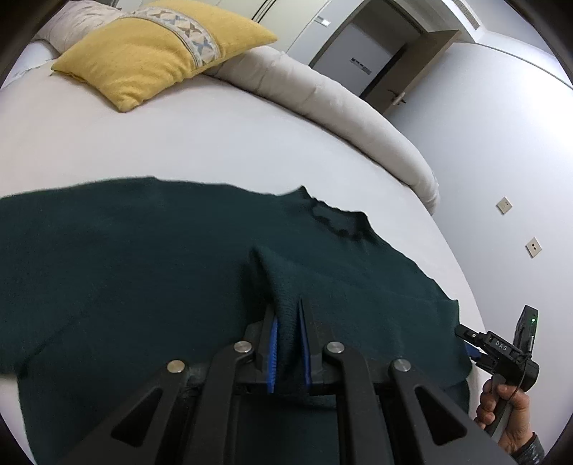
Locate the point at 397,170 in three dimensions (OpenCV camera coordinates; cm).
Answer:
(36.3, -24.6, 61.1)

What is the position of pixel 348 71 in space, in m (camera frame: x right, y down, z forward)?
(0.931, -2.573, 2.343)

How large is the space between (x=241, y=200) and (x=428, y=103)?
6.644 feet

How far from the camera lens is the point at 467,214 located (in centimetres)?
98.6

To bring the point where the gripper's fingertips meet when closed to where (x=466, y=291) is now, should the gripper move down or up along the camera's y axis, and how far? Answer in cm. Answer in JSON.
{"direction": "down", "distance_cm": 8.4}

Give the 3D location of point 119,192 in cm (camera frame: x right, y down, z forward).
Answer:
(-15.0, -4.9, 15.2)

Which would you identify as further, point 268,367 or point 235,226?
point 235,226

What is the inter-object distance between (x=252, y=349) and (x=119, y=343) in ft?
0.31

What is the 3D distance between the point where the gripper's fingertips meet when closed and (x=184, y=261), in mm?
80

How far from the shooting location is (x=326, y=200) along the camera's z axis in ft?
0.97

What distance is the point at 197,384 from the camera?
2.48 inches

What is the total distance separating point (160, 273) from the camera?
136 mm

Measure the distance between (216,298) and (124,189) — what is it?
0.13m

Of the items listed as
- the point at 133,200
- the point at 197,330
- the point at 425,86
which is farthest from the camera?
the point at 425,86

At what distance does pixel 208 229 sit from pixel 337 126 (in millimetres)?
524

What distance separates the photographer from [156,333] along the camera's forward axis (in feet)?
0.37

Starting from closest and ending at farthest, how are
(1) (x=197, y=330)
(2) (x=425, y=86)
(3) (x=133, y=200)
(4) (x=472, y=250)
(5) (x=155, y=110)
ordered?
(1) (x=197, y=330) → (3) (x=133, y=200) → (5) (x=155, y=110) → (4) (x=472, y=250) → (2) (x=425, y=86)

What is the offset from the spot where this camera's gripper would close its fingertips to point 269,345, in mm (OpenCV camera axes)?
(-6, 8, -44)

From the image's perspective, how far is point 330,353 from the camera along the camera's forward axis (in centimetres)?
7.7

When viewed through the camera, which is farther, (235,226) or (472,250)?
(472,250)

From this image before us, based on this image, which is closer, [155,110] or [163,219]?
[163,219]

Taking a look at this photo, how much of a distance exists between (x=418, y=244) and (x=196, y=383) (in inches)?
17.65

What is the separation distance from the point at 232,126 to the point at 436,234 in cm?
58.4

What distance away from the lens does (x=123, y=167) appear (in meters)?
0.16

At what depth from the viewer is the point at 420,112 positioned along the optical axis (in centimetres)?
134.8

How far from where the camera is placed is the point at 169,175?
18.2 centimetres

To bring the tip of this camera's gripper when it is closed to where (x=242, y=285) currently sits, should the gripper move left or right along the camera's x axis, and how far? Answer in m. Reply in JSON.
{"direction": "left", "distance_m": 0.032}
